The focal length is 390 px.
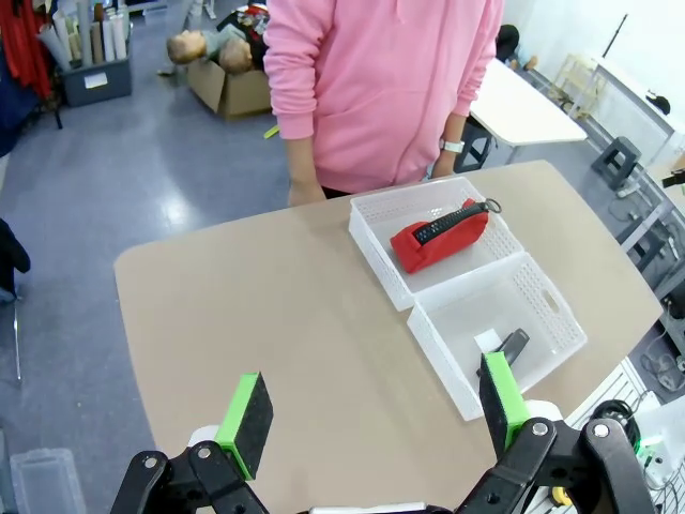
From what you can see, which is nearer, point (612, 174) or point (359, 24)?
point (359, 24)

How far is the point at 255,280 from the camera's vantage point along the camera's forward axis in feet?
2.079

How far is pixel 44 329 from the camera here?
130.4cm

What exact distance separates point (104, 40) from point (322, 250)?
246.4 centimetres

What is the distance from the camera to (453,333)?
65.2 centimetres

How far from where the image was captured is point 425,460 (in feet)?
1.693

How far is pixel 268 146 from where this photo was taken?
222.0 cm

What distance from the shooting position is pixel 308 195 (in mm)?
866

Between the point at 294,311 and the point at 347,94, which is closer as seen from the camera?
the point at 294,311

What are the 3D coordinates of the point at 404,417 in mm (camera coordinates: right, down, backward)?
(90, 232, -551)

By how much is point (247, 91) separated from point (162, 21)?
215.2cm

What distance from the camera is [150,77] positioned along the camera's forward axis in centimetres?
249.9

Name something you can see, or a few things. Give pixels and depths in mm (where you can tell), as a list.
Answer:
- stapler (510, 347)
- pouch (438, 230): 646 mm

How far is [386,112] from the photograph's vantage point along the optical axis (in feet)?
2.514

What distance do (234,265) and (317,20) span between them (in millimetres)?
466

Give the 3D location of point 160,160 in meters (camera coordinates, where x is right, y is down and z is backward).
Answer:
(-1.052, -0.589, -1.996)

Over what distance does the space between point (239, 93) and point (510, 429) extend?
245.5cm

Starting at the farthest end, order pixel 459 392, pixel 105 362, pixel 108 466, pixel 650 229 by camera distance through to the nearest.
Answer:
pixel 650 229 > pixel 105 362 > pixel 108 466 > pixel 459 392
